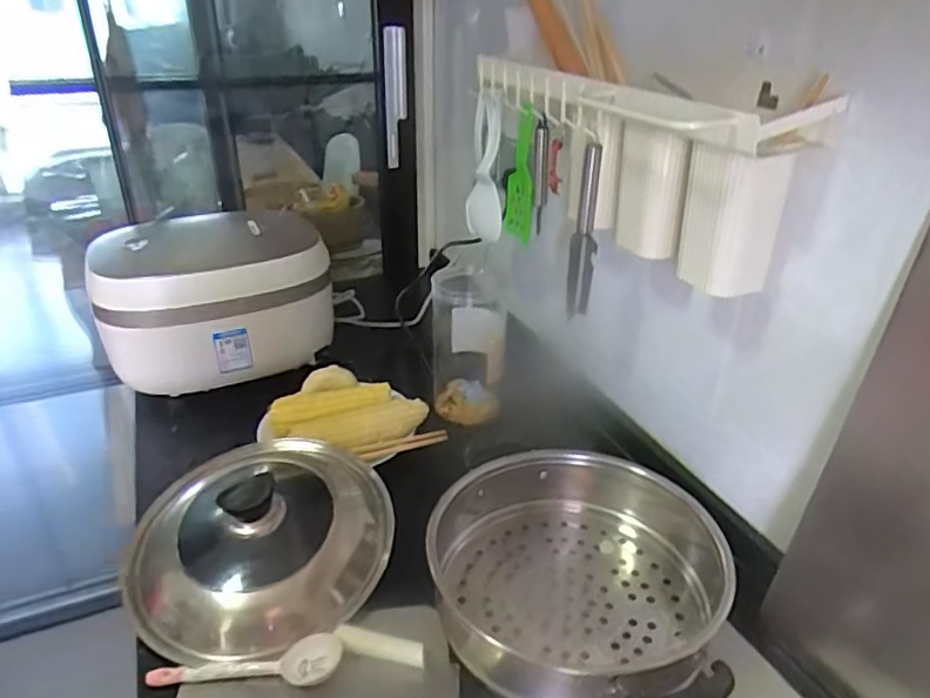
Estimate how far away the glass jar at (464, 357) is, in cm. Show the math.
Edges: (468, 274), (468, 425)
Actual size ≈ 20.8 cm
Size in the image = 425 − 274 = 151 px
Focal length ≈ 660 px
Distance from the camera = focal length × actual size / size in the image = 660 × 20.8 / 151 = 90.9 cm
